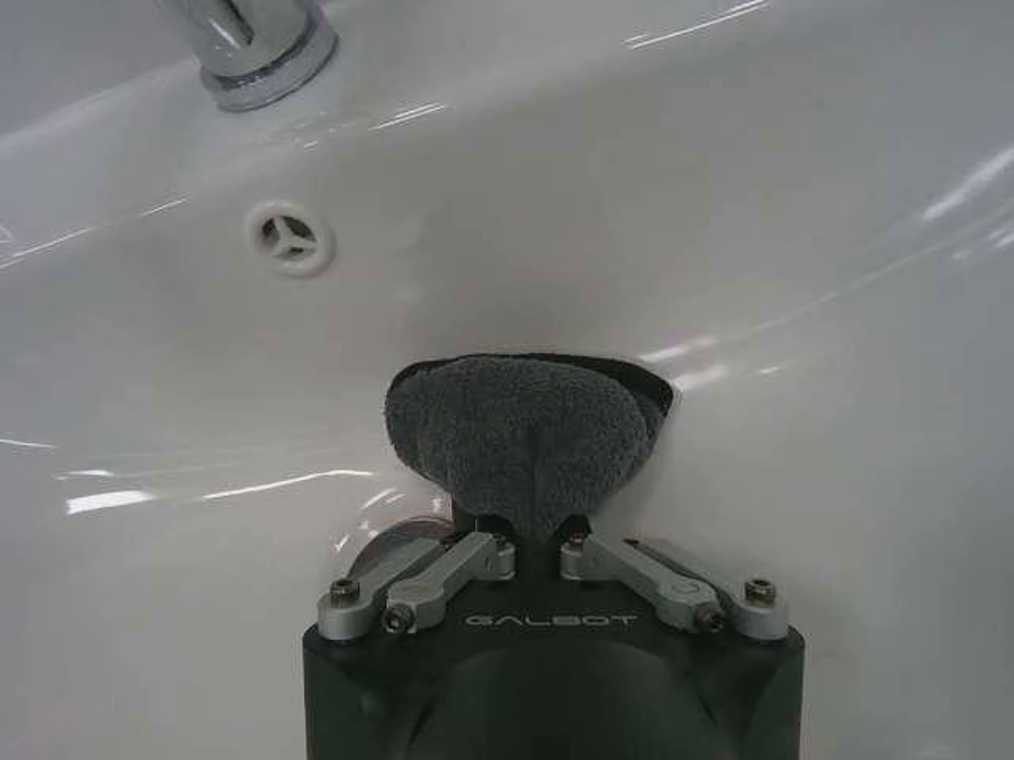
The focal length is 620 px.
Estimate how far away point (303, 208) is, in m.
0.196
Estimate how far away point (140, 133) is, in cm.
21.3
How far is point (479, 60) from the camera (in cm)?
18.0
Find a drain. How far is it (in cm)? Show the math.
Location: (287, 233)
Edges: (256, 208), (324, 267)
Span in the image = sqrt((324 - 256)^2 + (267 - 208)^2) = 90 px
Real span: about 2.8 cm
Depth = focal length * real span / span in the image = 620 * 2.8 / 90 = 19.3 cm
